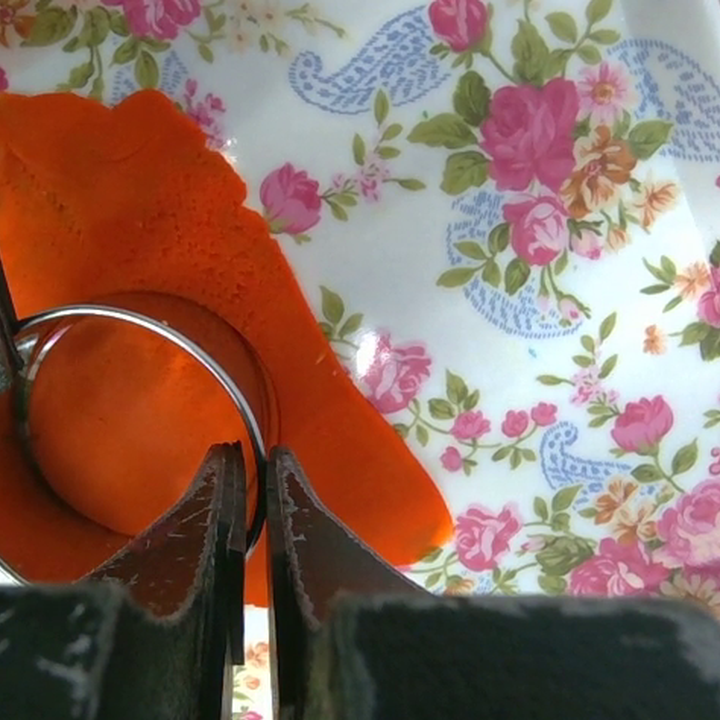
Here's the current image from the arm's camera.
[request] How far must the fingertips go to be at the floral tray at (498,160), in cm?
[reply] approximately 8.9 centimeters
